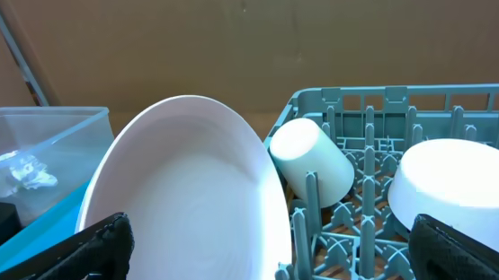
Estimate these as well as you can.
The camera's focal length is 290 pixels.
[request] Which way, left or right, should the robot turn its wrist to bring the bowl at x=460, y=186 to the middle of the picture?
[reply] right
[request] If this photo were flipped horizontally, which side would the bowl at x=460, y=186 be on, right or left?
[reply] left
